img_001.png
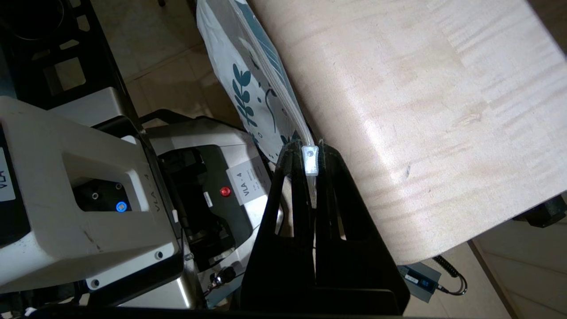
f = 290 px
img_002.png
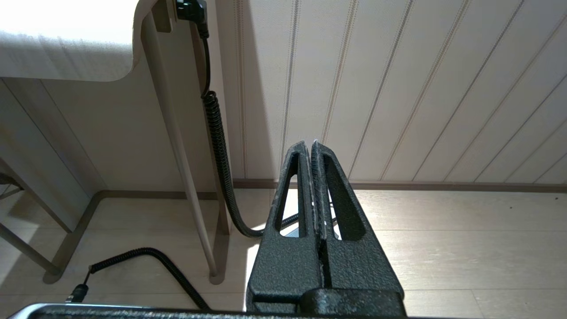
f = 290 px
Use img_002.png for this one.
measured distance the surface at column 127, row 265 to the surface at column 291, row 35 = 0.805 m.
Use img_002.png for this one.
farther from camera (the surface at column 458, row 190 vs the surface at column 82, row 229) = The surface at column 458, row 190.
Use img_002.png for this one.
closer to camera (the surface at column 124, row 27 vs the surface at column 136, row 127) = The surface at column 124, row 27.
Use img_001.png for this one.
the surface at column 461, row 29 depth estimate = 0.251 m.
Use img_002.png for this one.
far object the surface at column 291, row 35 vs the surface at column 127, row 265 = The surface at column 127, row 265.
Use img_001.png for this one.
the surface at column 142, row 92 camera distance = 1.108 m.
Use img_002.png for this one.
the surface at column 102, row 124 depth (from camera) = 0.801 m.
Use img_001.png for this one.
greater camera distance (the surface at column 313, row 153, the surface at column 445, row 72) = The surface at column 445, row 72.
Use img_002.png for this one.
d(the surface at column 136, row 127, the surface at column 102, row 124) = 0.091 m.
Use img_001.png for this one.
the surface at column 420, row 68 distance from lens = 0.247 m.
